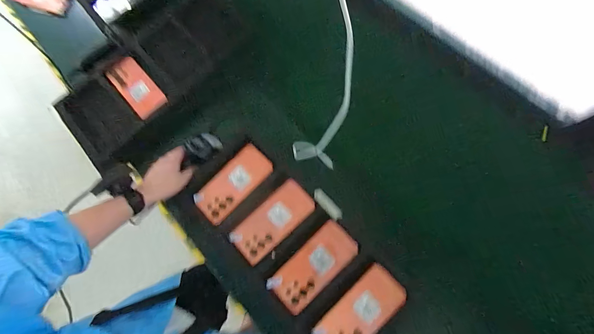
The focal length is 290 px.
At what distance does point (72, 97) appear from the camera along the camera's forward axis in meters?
0.721

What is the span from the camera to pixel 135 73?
708mm

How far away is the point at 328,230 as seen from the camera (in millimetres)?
575

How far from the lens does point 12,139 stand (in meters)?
1.629

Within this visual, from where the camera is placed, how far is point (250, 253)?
57.4cm

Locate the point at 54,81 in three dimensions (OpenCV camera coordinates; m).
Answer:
(-1.397, -0.494, 1.677)

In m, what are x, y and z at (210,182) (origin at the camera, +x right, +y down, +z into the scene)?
(-0.185, 0.032, 0.621)

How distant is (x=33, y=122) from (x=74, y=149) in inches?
9.25

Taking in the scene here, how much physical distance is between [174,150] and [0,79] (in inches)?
71.46

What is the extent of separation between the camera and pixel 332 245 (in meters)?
0.569

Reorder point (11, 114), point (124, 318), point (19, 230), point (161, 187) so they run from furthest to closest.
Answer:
point (11, 114), point (161, 187), point (124, 318), point (19, 230)

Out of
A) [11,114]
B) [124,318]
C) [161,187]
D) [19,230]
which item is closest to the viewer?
[19,230]

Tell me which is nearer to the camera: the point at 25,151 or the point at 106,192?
the point at 106,192

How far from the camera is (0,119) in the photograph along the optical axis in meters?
1.598

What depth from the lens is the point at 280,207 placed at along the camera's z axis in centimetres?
59.0

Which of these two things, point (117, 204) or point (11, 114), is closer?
point (117, 204)

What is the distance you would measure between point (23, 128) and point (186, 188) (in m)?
1.666

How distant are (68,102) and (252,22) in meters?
0.497

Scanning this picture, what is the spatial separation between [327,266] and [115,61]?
715mm

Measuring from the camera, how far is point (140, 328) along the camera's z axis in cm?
44.7

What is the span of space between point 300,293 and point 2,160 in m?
1.995

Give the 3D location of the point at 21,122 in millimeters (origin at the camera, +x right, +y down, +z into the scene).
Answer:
(-1536, -247, 1627)

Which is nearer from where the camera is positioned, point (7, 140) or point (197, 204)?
point (197, 204)
